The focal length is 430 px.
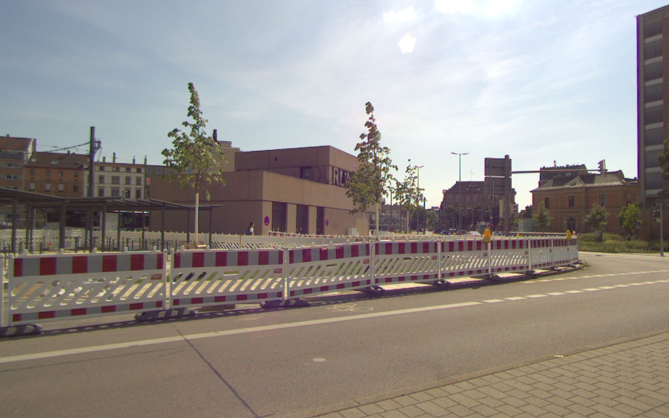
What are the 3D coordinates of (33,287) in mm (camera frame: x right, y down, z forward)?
(-7020, 1748, 10010)

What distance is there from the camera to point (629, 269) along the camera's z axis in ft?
48.6

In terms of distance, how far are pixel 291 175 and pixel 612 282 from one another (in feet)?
67.5

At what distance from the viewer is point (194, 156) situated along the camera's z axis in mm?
13161

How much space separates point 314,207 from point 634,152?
231 feet

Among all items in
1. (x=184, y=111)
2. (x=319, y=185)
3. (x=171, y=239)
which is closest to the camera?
(x=184, y=111)

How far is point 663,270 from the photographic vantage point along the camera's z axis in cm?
1431

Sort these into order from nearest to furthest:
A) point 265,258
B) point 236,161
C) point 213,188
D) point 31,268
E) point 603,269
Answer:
point 31,268, point 265,258, point 603,269, point 213,188, point 236,161

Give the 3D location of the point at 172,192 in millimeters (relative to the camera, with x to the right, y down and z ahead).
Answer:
(-10609, -1007, 28145)

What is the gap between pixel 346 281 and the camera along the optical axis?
923 cm

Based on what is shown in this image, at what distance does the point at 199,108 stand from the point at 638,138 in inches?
3325

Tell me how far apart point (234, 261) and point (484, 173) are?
2416 cm

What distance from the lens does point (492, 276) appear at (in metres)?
12.0

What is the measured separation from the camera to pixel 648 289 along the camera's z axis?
998 centimetres

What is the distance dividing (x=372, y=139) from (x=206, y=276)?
750cm

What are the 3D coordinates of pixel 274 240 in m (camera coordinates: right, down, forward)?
(-3.11, 1.54, 22.25)

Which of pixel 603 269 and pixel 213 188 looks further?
pixel 213 188

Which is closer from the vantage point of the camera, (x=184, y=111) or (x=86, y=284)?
(x=86, y=284)

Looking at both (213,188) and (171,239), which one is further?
(213,188)

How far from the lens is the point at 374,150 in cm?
1623

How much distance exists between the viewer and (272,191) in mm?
26482

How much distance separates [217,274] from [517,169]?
22.5 metres

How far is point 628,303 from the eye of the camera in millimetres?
7975
